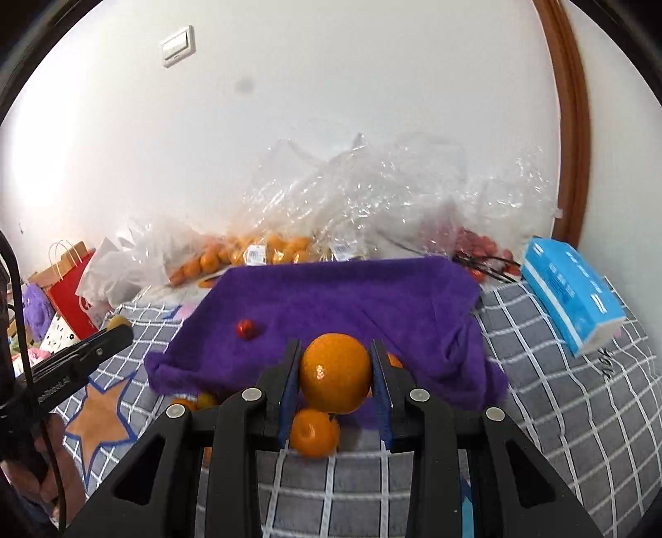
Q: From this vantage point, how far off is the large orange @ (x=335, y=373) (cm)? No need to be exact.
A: 9 cm
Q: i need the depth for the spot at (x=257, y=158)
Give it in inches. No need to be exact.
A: 17 in
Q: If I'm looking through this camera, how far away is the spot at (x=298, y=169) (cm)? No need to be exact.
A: 38 cm
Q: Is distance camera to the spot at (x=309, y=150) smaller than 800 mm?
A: yes
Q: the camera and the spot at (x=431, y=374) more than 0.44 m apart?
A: no
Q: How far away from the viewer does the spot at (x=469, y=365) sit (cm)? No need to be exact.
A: 19 cm
